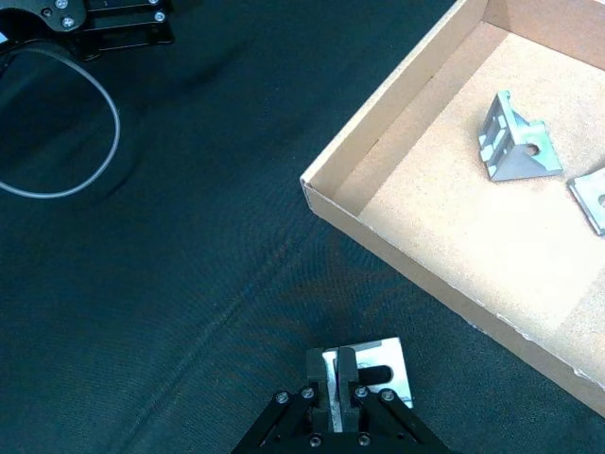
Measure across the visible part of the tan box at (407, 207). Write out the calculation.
Physical size ≈ 15.7 cm
Opposite edges: (311, 207), (579, 207)
Apparent size = 579 - 311 = 268 px
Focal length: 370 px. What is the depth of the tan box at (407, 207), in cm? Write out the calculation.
Distance = focal length · physical size / apparent size = 370 · 15.7 / 268 = 21.7 cm
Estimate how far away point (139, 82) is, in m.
0.303
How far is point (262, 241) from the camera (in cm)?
23.7
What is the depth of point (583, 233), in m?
0.210
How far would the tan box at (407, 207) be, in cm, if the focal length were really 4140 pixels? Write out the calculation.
Distance = focal length · physical size / apparent size = 4140 · 15.7 / 268 = 242.5 cm
